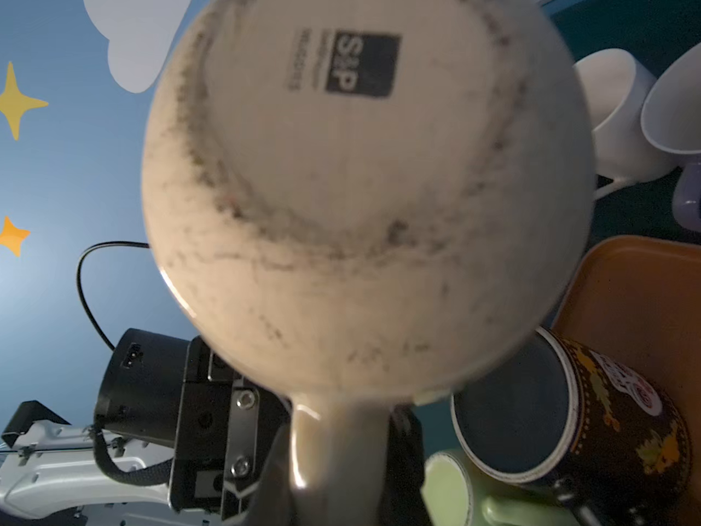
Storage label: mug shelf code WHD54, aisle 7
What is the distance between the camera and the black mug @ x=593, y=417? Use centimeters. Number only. 24.1
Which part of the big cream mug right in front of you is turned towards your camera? Its underside
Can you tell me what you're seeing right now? A large cream mug with a scuffed base fills much of the view, with other mugs, an orange-brown tray, robot arm parts and a blue wall with cloud and star shapes around it.
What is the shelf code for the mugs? WHD54
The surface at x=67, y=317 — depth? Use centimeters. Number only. 61.9
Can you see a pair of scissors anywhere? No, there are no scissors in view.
